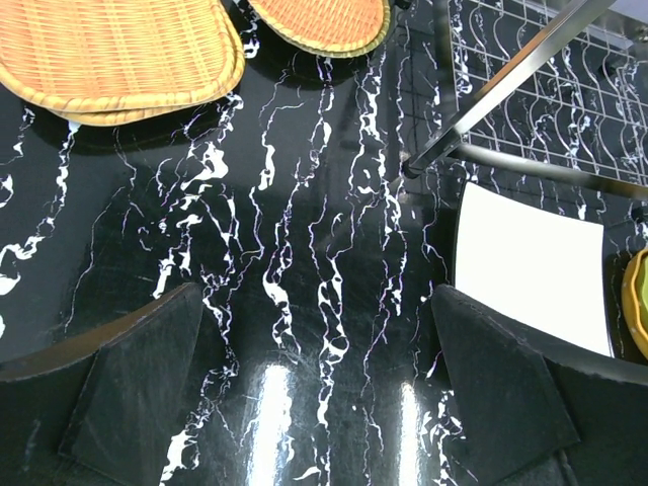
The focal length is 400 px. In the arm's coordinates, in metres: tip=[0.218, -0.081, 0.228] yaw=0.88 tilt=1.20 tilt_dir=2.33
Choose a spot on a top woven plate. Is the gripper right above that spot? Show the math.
Top woven plate: at (75, 56)
Where the gripper would land: (244, 341)
Gap right in the picture ≈ -0.171 m
Gap up in the picture ≈ 0.235 m
Picture right, in the arm's axes = (cos(yaw), sin(yaw)) = (cos(0.88), sin(0.88)) = (0.637, 0.771)
Picture up, in the arm's axes = (-sin(yaw), cos(yaw)) = (-0.771, 0.637)
Move = gap right * picture right + gap up * picture up = -0.171 * (0.637, 0.771) + 0.235 * (-0.771, 0.637) = (-0.290, 0.018) m
Goal = tip + move = (0.218, -0.081) + (-0.290, 0.018) = (-0.072, -0.063) m
Length of the move = sqrt((-0.290)^2 + 0.018^2) = 0.291 m
Lined up (within 0.02 m)? 0.291 >= 0.02, so no
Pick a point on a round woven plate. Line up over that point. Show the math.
Round woven plate: at (325, 27)
Where the gripper would land: (244, 341)
Gap right in the picture ≈ 0.060 m
Gap up in the picture ≈ 0.348 m
Picture right, in the arm's axes = (cos(yaw), sin(yaw)) = (cos(0.88), sin(0.88)) = (0.637, 0.771)
Picture up, in the arm's axes = (-sin(yaw), cos(yaw)) = (-0.771, 0.637)
Move = gap right * picture right + gap up * picture up = 0.060 * (0.637, 0.771) + 0.348 * (-0.771, 0.637) = (-0.230, 0.268) m
Goal = tip + move = (0.218, -0.081) + (-0.230, 0.268) = (-0.012, 0.187) m
Length of the move = sqrt((-0.230)^2 + 0.268^2) = 0.353 m
Already lined up (within 0.02 m)? 0.353 >= 0.02, so no
